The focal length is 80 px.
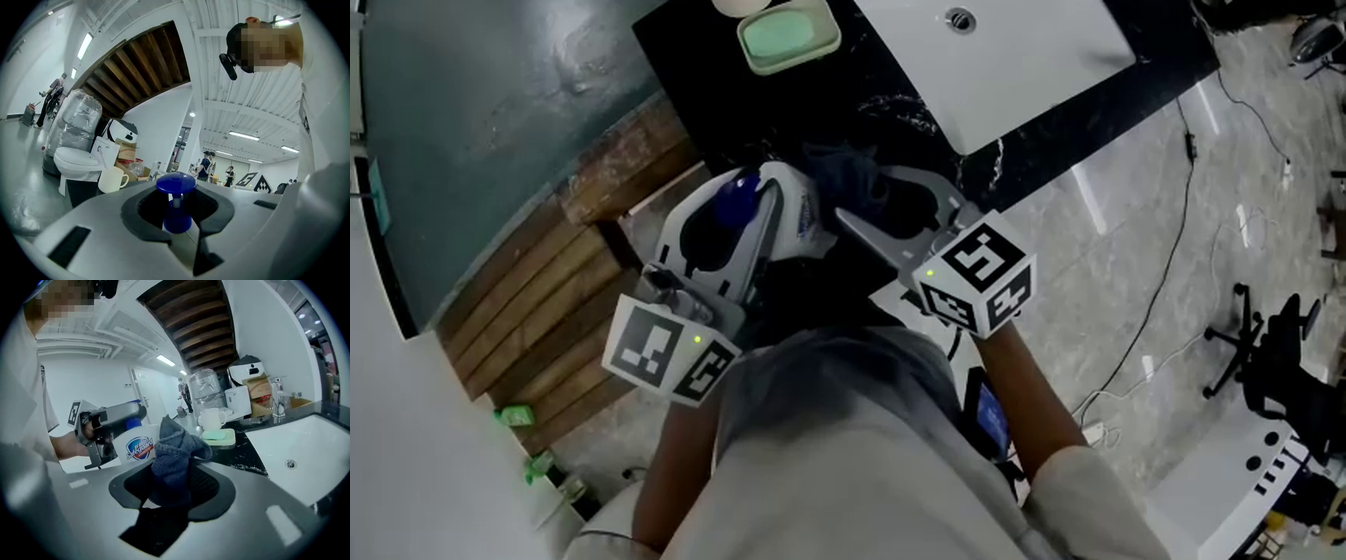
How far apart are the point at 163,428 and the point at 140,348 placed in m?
2.615

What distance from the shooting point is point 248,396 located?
724 mm

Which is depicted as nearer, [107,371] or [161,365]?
[107,371]

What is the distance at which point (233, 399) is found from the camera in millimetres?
852

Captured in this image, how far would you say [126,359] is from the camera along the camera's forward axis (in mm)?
1805

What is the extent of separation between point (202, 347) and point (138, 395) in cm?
193.6

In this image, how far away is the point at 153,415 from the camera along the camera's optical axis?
2.376 metres

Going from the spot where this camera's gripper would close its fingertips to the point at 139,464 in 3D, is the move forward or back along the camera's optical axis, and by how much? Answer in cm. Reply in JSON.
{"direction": "back", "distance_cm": 3.1}

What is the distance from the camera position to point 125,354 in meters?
1.745

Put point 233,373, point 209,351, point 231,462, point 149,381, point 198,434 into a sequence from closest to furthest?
point 231,462 → point 198,434 → point 233,373 → point 209,351 → point 149,381

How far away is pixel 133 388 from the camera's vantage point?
1.943 metres

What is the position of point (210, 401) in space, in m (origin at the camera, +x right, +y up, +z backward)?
(0.596, 0.258, -1.250)

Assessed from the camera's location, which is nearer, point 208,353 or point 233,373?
point 233,373

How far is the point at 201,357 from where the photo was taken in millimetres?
1723

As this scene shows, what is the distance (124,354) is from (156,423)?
217.7 cm

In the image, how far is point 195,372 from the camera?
80.45 inches

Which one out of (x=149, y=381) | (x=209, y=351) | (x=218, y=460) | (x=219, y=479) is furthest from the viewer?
(x=149, y=381)

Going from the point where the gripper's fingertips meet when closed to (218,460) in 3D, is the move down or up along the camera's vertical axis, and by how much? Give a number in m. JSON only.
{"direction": "down", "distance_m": 0.059}

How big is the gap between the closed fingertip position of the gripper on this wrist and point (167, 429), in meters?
0.038

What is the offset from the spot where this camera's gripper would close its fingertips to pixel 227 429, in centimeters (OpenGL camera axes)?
(21.6, 0.7, -18.2)

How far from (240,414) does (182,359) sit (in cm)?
176.4

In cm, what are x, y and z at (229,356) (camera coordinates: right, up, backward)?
(142.7, 155.9, -157.0)

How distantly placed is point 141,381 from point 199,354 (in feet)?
5.507

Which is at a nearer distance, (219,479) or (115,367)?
(219,479)

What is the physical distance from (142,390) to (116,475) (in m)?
2.409

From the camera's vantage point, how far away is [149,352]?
6.448 feet

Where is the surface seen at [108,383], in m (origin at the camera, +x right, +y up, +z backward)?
(-1.366, 0.711, -1.389)
